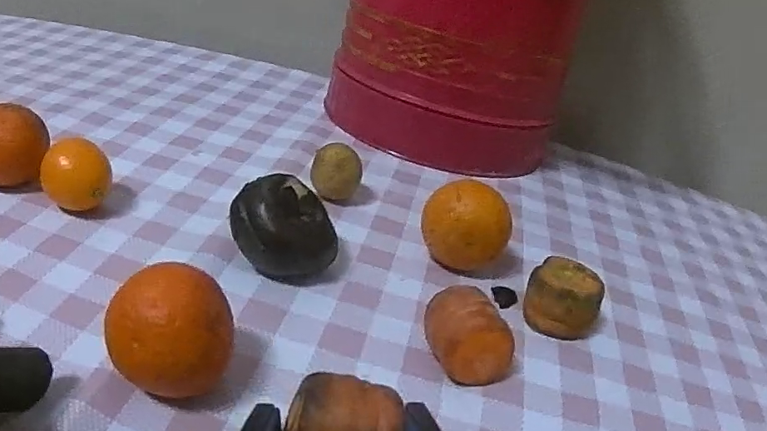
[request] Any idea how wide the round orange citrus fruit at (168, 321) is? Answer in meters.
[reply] Edge to edge, the round orange citrus fruit at (168, 321) spans 0.037 meters.
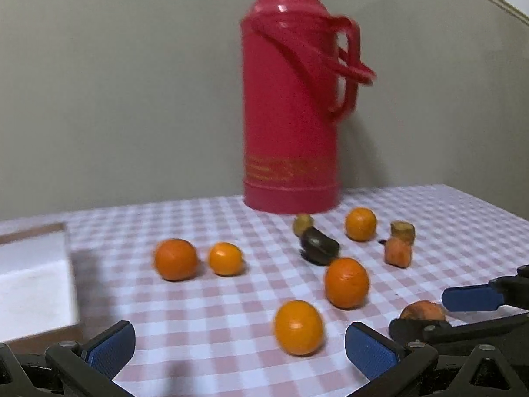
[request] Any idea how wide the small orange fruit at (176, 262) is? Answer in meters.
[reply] Edge to edge, the small orange fruit at (176, 262) spans 0.040 meters.
